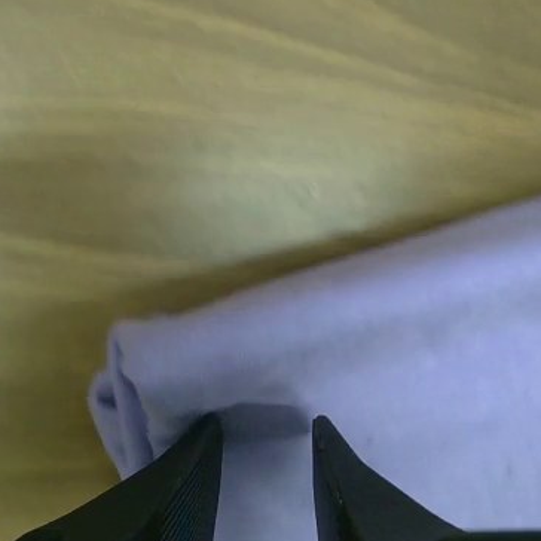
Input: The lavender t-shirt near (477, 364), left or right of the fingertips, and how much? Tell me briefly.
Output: Approximately 6.4 cm to the right.
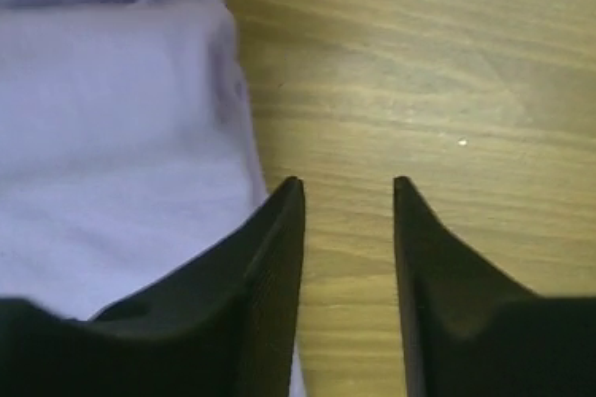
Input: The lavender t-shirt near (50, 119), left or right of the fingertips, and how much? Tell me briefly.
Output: Approximately 7.3 cm to the left.
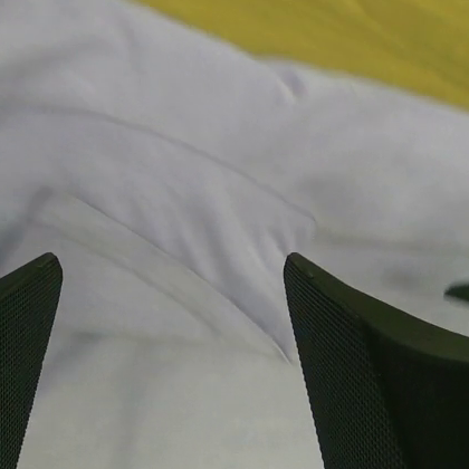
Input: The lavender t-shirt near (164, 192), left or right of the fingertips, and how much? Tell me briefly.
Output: Approximately 0.7 cm to the left.
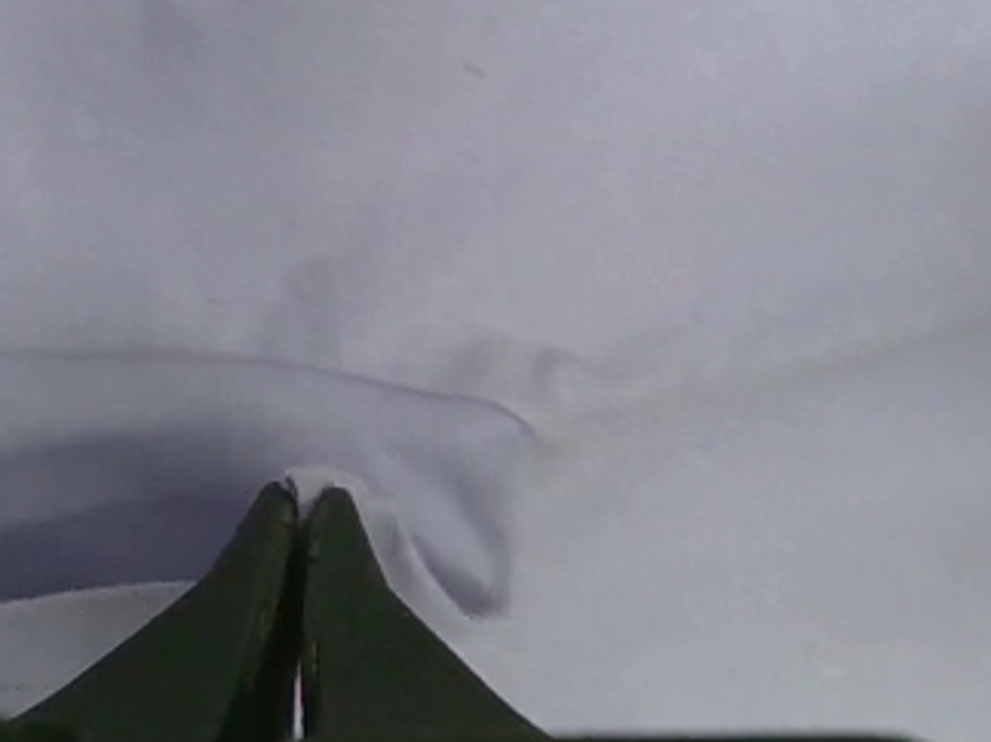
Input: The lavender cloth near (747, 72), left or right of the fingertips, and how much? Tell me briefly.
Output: Approximately 7.1 cm to the right.
